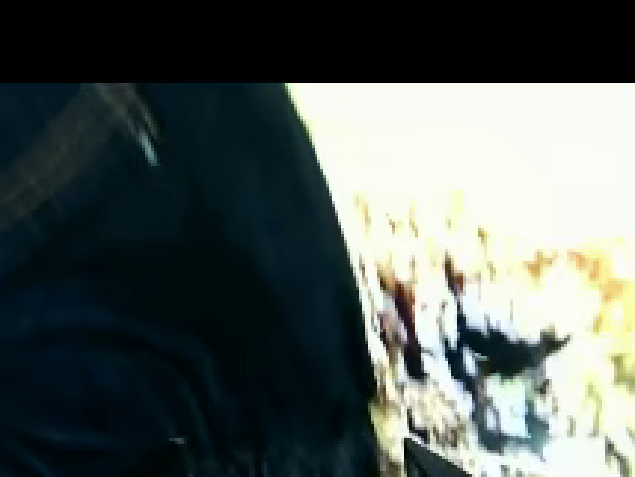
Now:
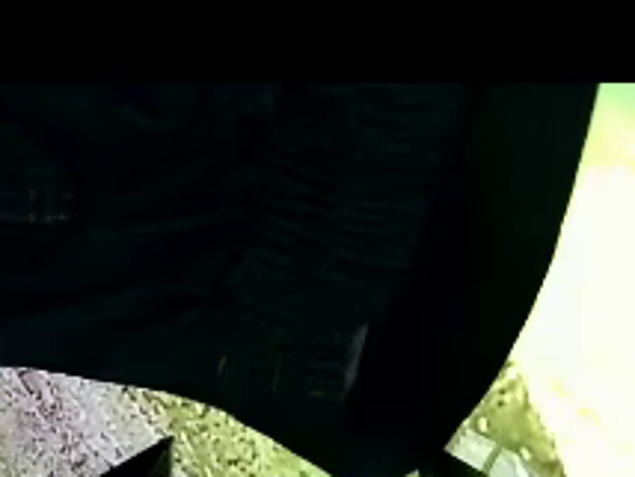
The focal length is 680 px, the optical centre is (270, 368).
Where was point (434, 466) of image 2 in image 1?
on the gripper
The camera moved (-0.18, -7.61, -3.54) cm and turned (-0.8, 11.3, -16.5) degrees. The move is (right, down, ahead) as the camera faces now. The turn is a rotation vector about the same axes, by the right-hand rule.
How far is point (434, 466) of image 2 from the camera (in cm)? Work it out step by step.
In image 1: it moves with the camera, so can't triangulate
Depth ≈ 15.2 cm
